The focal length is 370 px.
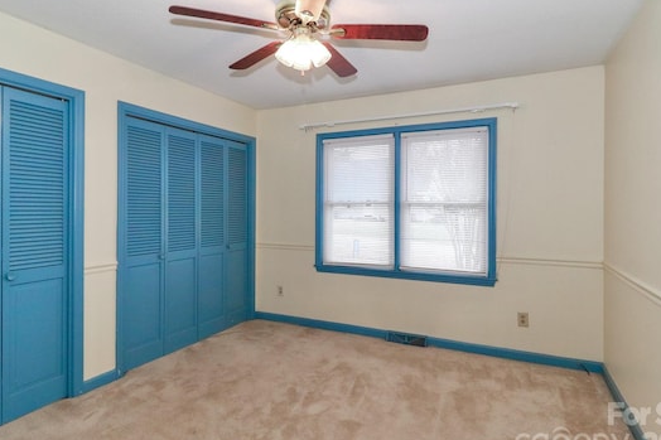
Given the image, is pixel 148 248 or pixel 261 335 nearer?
pixel 148 248

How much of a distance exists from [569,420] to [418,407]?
94 cm

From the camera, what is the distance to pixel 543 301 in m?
3.26

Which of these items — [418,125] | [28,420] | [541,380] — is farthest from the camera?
[418,125]

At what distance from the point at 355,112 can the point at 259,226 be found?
1.77 metres

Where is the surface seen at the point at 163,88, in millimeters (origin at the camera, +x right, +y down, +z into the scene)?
(-1493, -1177, 3295)

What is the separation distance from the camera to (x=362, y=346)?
3665 mm

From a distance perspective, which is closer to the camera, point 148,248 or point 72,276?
point 72,276

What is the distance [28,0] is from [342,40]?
189 cm

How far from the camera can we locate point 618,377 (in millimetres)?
2601

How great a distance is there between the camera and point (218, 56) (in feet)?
9.36

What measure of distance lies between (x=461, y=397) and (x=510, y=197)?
1.75 meters

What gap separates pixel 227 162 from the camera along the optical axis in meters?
4.12

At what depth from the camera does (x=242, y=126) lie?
167 inches

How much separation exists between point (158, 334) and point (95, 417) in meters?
0.99

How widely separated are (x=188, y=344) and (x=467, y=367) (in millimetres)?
2585

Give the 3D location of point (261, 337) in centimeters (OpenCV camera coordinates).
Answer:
(-71, 121, 390)

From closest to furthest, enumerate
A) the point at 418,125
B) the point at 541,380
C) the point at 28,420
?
the point at 28,420 → the point at 541,380 → the point at 418,125

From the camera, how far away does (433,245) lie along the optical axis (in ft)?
12.0

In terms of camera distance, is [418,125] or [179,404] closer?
[179,404]

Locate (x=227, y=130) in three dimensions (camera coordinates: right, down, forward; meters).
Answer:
(-1.12, -0.98, 4.03)

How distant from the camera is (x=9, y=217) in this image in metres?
2.37

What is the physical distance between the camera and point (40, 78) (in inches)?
96.5
